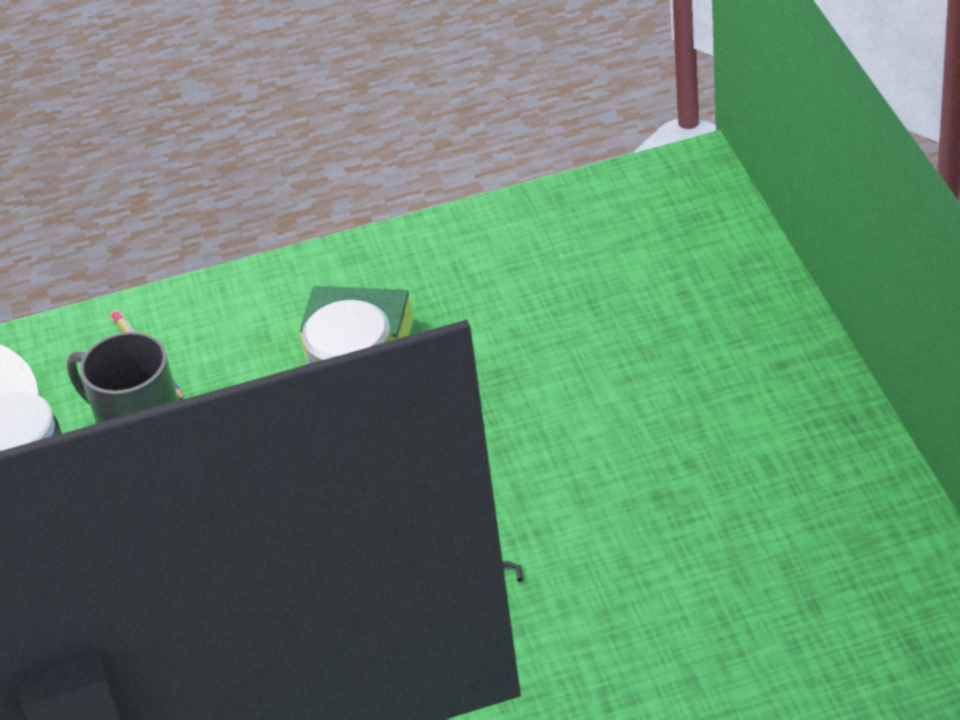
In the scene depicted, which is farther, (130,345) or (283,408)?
(130,345)

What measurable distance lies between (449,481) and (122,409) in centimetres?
53.3

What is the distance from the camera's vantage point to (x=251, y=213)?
3.64 meters

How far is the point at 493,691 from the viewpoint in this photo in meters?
1.63

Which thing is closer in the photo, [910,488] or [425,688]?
[425,688]

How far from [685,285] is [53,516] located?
83.9cm

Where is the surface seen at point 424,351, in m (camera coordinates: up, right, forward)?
(0.005, -0.034, 1.387)

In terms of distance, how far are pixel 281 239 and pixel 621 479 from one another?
5.738 ft

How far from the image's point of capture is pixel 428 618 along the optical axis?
5.100 feet

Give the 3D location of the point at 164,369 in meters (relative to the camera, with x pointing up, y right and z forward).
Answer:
(-0.008, -0.266, 1.928)

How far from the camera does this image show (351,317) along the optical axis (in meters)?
1.93

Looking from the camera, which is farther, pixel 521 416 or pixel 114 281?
pixel 114 281

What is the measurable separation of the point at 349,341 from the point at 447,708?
1.295 ft

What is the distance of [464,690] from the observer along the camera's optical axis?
161.9 centimetres

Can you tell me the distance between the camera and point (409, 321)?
206.3 centimetres

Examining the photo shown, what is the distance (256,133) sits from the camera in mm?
3783

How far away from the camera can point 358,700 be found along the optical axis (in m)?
1.59

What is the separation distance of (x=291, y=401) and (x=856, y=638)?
59.8 centimetres

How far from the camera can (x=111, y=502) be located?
1393 mm

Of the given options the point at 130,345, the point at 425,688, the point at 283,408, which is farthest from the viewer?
the point at 130,345

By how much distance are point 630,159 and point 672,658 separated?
23.95 inches

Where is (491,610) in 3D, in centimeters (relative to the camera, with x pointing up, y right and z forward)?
(-17.2, 0.8, 156.9)

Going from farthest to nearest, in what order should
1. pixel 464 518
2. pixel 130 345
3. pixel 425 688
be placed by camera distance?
pixel 130 345 > pixel 425 688 > pixel 464 518
